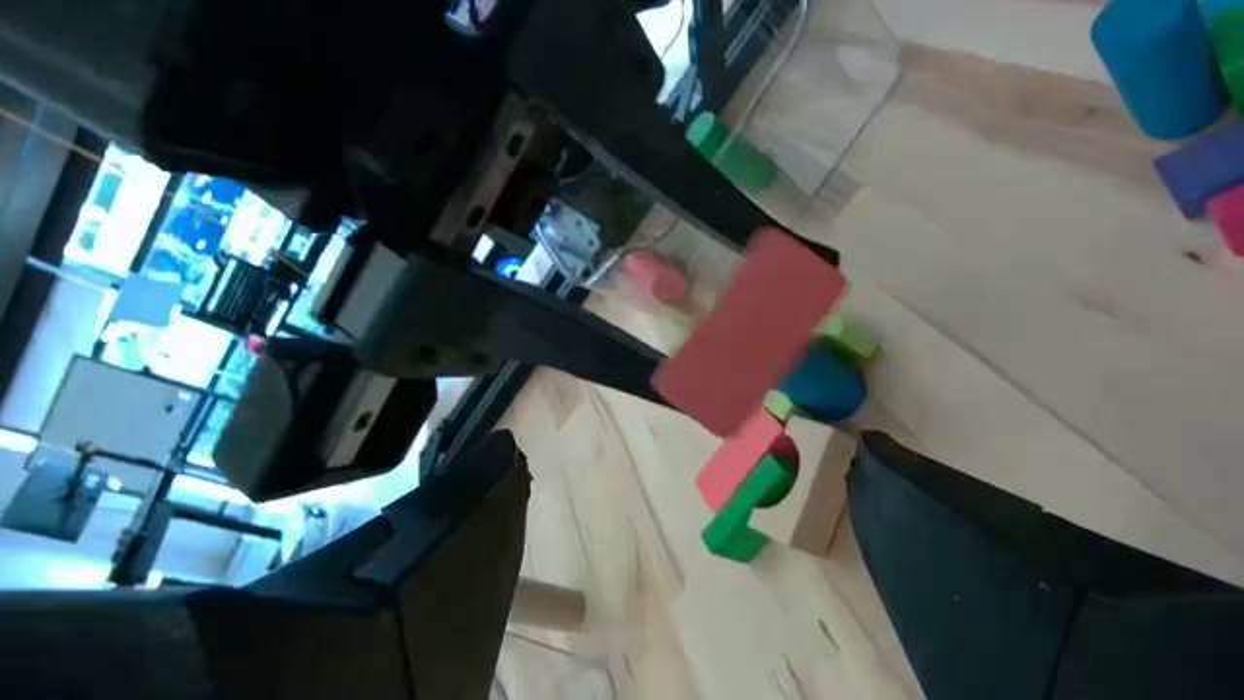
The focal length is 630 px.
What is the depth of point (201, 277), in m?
3.597
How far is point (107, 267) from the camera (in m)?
3.425
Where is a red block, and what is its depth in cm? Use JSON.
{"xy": [735, 358], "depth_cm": 9.2}
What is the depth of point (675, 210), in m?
0.137
